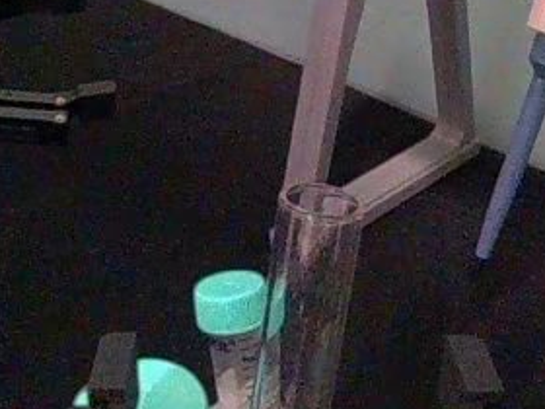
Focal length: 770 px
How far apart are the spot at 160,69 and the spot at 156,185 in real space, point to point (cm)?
Close to 17.3 centimeters.

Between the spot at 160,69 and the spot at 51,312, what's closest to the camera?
Looks like the spot at 51,312.

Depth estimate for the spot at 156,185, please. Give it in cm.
48.9 centimeters or so.

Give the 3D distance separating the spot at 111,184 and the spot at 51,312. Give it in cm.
Somewhere around 11.7 centimeters.

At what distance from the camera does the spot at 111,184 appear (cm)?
49.3 centimeters, roughly.

